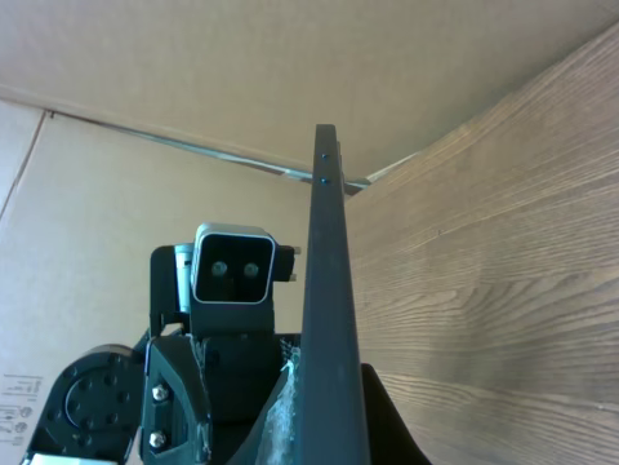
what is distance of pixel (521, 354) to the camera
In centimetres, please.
About 44.4 cm
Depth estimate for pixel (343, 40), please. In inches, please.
About 20.5 in
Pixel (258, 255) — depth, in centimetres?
About 25.1 cm
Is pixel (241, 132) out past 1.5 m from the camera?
No
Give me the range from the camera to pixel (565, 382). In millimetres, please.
About 389 mm
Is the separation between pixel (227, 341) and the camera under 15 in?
Yes
